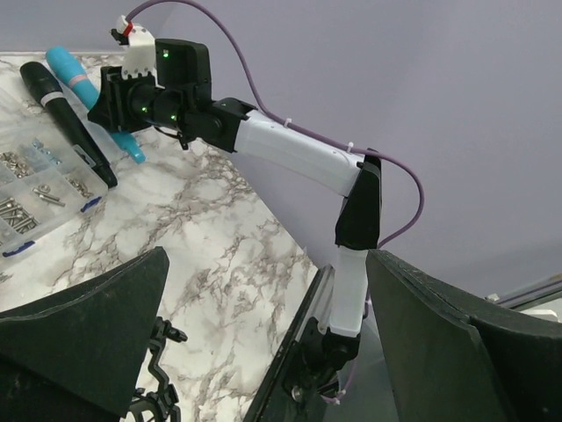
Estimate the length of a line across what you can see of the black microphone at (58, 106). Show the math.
Physical span ≈ 22.6 cm
Endpoints: (25, 64), (116, 178)
Span in the image = √((116 - 25)² + (178 - 64)²) = 146 px
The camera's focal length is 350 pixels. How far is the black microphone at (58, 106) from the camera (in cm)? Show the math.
Depth = focal length × physical span / span in the image = 350 × 22.6 / 146 = 54.2 cm
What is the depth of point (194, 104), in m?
0.479
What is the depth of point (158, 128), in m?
0.714
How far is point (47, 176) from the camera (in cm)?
49.3
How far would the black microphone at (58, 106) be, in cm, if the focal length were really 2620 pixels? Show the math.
Depth = focal length × physical span / span in the image = 2620 × 22.6 / 146 = 405.6 cm
